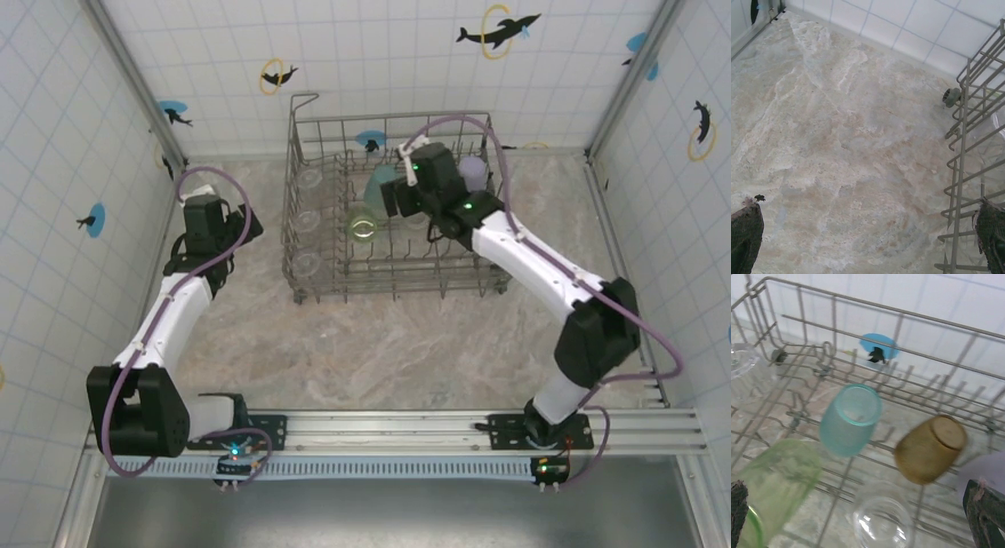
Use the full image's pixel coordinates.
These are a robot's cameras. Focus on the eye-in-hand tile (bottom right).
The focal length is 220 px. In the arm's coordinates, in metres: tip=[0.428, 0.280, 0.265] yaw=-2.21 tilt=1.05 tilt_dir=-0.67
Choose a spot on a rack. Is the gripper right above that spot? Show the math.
Rack: at (904, 313)
Where the gripper would land: (846, 539)
Offset right in the picture: about 0.095 m
Offset up in the picture: about 0.331 m
Picture right, in the arm's axes = (cos(yaw), sin(yaw)) = (cos(-2.21), sin(-2.21)) = (-0.597, -0.803)
Picture up, in the arm's axes = (-sin(yaw), cos(yaw)) = (0.803, -0.597)
Move = offset right * picture right + offset up * picture up = 0.095 * (-0.597, -0.803) + 0.331 * (0.803, -0.597) = (0.209, -0.274) m
New position = tip + move = (0.428, 0.280) + (0.209, -0.274) = (0.637, 0.006) m
Length of the move = sqrt(0.209^2 + (-0.274)^2) = 0.345 m
Lined up (within 0.02 m)? 0.345 >= 0.02, so no
